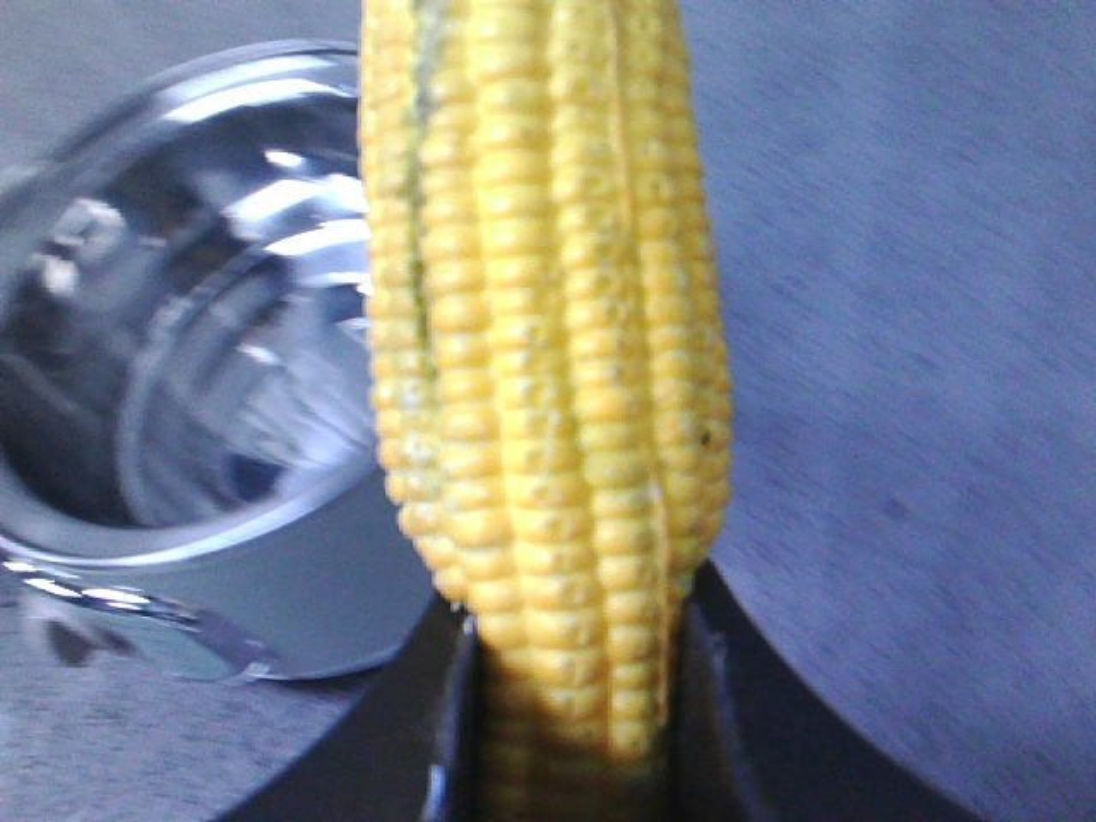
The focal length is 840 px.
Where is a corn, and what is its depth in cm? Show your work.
Location: (553, 384)
Edge pixels: (376, 417), (729, 397)
Span in pixels = sqrt((729 - 376)^2 + (417 - 397)^2) = 354 px
True span: about 3.9 cm
Depth = focal length * true span / span in pixels = 840 * 3.9 / 354 = 9.3 cm
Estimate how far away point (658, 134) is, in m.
0.09
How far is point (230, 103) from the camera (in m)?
0.36
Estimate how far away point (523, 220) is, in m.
0.09
